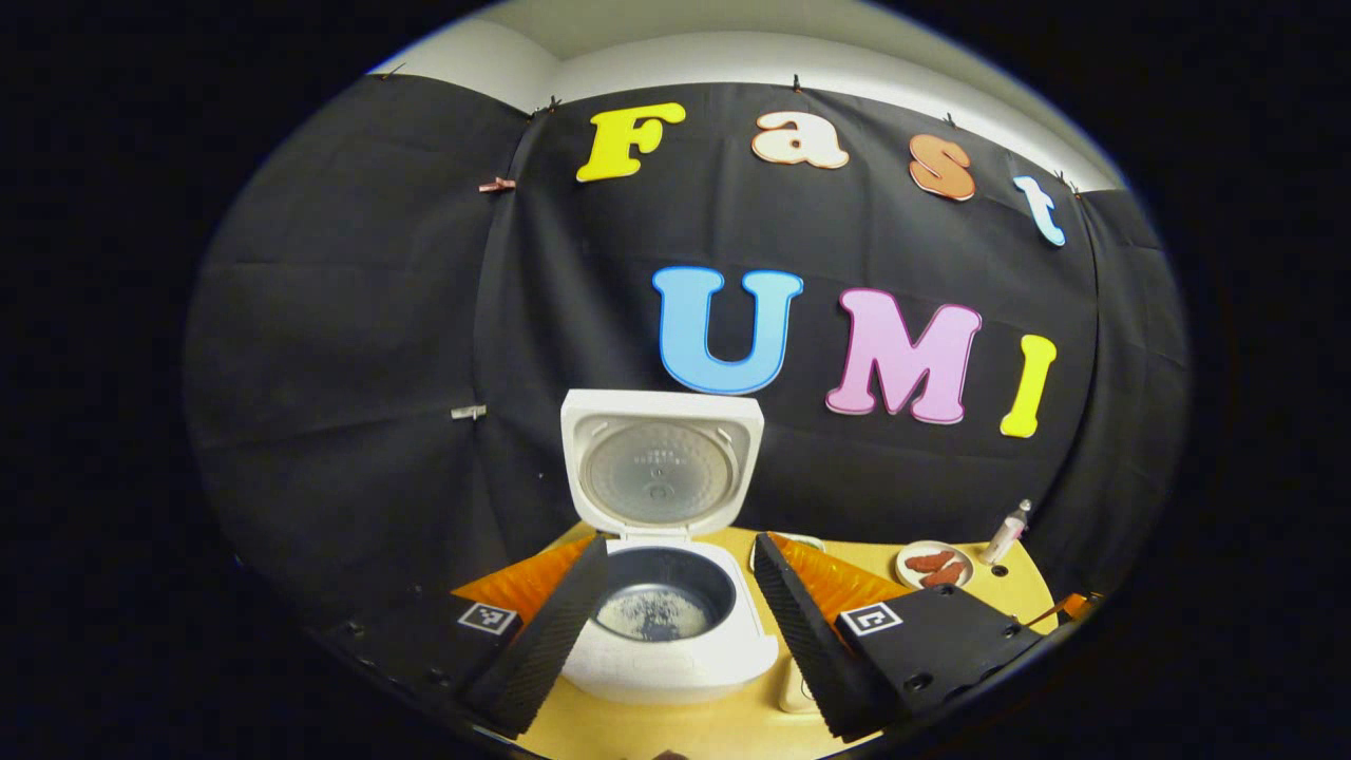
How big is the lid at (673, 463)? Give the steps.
Real span ≈ 24.0 cm
Opposite edges: (565, 461), (752, 466)
Span in the image = sqrt((752 - 565)^2 + (466 - 461)^2) = 187 px
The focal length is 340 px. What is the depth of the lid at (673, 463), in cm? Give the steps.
Depth = focal length * real span / span in the image = 340 * 24.0 / 187 = 43.6 cm
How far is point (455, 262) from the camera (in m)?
0.679
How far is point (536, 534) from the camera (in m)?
0.886
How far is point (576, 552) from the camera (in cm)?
12.2
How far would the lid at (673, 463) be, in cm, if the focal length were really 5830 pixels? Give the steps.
Depth = focal length * real span / span in the image = 5830 * 24.0 / 187 = 748.2 cm
